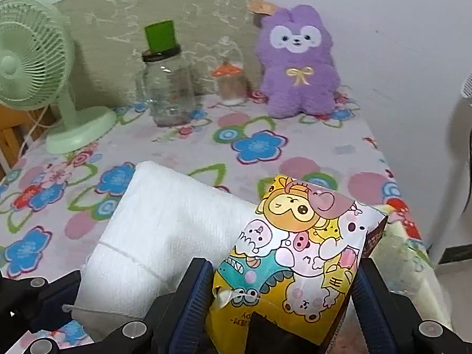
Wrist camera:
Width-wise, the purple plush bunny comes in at 5 in.
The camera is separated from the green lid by 19 in.
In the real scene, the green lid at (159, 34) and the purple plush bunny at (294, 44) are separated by 9 in, point to point.
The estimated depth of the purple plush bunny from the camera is 21 in.
